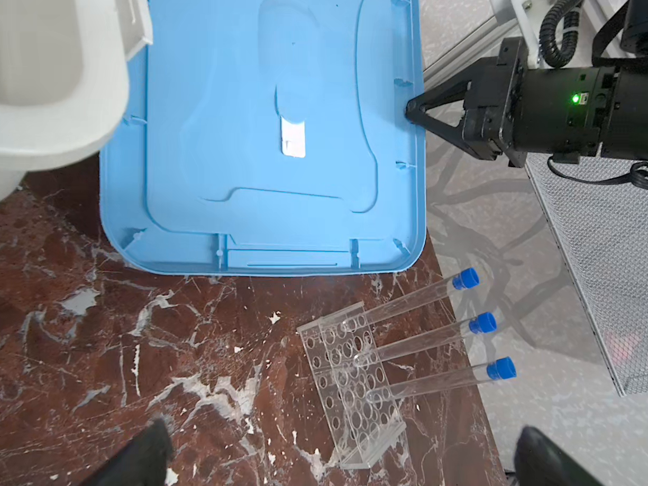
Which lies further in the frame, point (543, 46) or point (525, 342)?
point (525, 342)

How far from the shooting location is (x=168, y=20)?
247 mm

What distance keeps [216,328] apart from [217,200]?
4.21 inches

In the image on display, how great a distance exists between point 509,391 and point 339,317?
1.515 ft

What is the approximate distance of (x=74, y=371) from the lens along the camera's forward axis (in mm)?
226

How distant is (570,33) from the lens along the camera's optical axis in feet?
0.86

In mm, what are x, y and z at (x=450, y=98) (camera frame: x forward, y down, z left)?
(303, -117, -110)

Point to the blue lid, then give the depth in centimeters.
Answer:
(263,121), 27.5 centimeters

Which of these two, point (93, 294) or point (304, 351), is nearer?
point (93, 294)

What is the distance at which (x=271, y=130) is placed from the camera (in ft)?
0.91

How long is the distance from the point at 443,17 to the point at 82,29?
682 millimetres

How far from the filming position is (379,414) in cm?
39.9

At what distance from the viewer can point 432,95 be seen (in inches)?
12.15

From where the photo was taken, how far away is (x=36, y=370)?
8.44 inches

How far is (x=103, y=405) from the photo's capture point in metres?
0.23

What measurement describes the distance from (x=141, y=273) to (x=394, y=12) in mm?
310

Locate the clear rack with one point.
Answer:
[350,386]

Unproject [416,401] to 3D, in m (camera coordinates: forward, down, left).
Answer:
(0.465, 0.196, -0.123)

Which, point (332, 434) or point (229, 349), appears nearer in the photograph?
point (229, 349)
